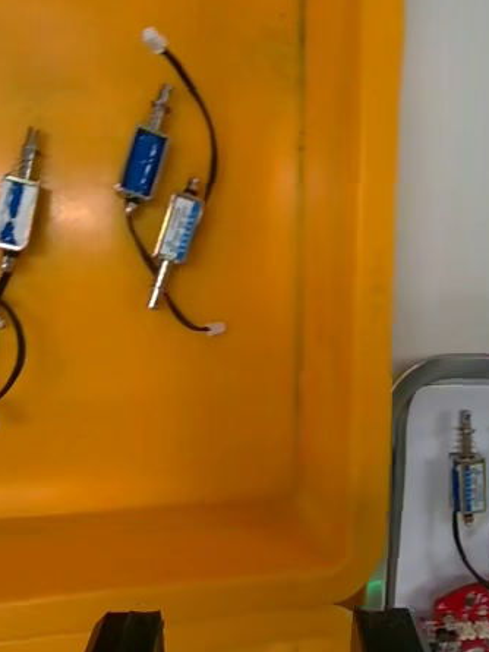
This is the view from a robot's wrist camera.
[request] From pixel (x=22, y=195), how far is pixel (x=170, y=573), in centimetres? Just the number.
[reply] 16.5
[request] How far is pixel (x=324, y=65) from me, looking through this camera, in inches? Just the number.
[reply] 9.8
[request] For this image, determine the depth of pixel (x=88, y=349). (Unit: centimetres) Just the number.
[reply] 26.6
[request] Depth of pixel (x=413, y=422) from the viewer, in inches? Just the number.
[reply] 11.7
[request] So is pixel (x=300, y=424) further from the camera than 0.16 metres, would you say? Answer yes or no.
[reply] yes
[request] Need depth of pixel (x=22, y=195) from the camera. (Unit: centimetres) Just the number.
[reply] 24.2
